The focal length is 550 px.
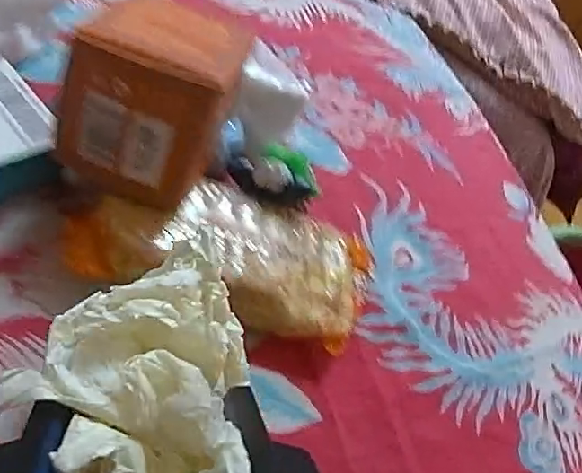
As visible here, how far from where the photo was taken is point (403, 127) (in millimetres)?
313

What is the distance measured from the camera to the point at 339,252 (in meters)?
0.195

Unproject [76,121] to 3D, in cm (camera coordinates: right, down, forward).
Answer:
(-5.8, -3.3, 14.3)

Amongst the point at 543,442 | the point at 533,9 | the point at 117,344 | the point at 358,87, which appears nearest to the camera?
the point at 117,344

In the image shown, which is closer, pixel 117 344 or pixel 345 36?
pixel 117 344

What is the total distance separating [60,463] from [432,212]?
226 mm

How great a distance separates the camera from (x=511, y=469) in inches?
7.85

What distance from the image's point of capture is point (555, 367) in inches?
9.96

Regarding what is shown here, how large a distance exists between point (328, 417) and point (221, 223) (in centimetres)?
7.1

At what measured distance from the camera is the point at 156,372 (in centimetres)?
10.1

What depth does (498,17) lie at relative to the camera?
0.745m

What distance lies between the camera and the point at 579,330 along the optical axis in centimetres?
28.4

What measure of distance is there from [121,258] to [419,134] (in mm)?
220

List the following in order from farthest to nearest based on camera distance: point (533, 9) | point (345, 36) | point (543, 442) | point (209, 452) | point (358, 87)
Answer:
point (533, 9)
point (345, 36)
point (358, 87)
point (543, 442)
point (209, 452)

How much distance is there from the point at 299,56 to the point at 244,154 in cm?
12.8

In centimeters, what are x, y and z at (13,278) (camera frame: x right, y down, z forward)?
(-8.1, 1.2, 14.7)

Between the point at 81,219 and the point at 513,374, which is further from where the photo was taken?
the point at 513,374

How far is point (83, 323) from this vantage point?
0.364 ft

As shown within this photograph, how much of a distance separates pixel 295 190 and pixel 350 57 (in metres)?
0.183

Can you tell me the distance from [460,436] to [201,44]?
164 millimetres

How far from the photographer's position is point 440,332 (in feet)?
0.731

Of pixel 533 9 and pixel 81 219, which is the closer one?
pixel 81 219

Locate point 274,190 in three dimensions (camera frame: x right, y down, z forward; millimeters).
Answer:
(-5, -15, 185)
